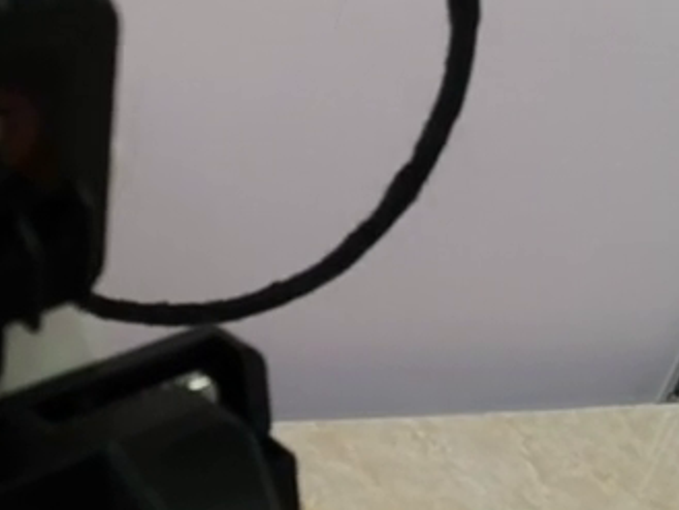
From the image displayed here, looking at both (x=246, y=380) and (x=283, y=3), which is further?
(x=283, y=3)

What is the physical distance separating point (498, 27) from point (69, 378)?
555mm

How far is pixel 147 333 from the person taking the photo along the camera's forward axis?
0.699 metres

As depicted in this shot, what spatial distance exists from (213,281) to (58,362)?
0.546 m

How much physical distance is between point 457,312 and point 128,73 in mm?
327

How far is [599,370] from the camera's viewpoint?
899 millimetres

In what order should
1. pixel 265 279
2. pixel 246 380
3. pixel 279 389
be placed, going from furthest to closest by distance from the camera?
pixel 279 389
pixel 265 279
pixel 246 380

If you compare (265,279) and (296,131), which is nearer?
(296,131)

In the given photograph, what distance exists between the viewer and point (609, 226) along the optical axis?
0.806 meters

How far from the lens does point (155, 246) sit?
0.679 meters

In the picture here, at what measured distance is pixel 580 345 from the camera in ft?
2.864

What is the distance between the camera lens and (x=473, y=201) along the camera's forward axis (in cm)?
74.5

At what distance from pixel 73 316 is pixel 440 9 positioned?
0.523m

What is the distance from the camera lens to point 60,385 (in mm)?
161

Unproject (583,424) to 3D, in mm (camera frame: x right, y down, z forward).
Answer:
(191, 132, 811)

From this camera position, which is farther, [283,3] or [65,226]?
[283,3]

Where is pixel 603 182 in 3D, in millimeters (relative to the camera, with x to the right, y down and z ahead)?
(198, -54, 777)

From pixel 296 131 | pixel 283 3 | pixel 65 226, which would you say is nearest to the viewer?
pixel 65 226

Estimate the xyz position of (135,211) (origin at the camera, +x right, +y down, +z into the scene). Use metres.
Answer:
(-0.129, -0.028, 0.658)

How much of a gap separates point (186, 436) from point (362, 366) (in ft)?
2.171

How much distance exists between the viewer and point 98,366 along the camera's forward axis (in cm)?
16.7

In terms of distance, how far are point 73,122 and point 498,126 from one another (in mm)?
625

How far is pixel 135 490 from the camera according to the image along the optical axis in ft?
0.443
